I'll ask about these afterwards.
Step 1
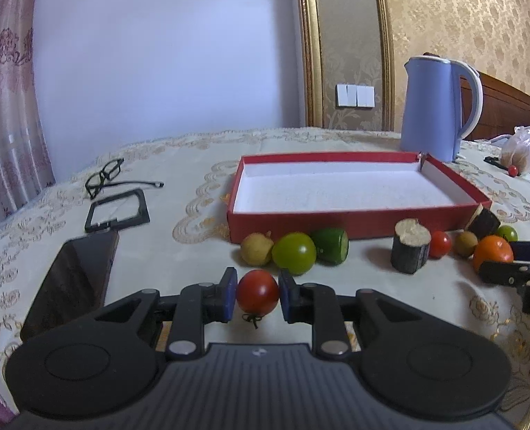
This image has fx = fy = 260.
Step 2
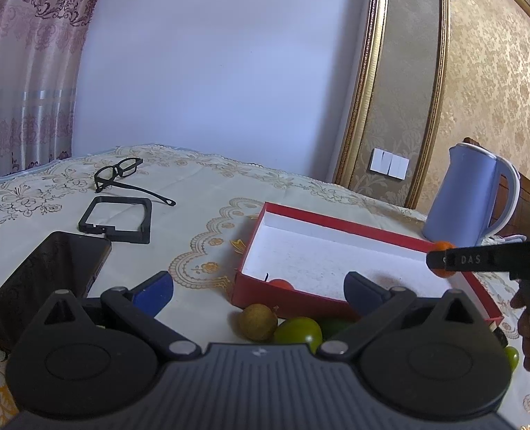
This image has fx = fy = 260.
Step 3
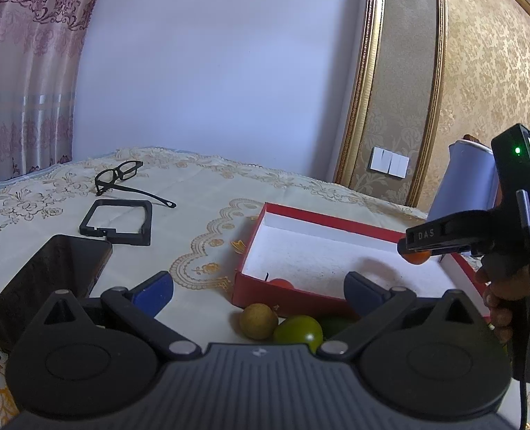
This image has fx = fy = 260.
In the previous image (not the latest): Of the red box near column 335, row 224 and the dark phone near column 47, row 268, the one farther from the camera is the red box.
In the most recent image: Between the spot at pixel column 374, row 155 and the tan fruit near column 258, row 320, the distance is 92.1cm.
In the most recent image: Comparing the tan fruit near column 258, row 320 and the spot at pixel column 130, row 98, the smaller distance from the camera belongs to the tan fruit near column 258, row 320.
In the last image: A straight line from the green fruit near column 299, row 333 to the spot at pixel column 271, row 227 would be 21.8cm long.
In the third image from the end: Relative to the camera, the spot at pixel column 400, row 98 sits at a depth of 99.0cm.
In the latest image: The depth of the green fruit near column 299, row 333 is 16.2cm.
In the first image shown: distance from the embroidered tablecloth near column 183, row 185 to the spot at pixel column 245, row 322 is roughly 28.5cm
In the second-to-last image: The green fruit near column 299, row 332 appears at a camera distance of 16.2cm.
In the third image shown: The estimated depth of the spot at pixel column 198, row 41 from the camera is 85.1cm.
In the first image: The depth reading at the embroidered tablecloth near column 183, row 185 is 39.8cm.
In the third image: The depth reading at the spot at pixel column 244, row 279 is 19.8cm.
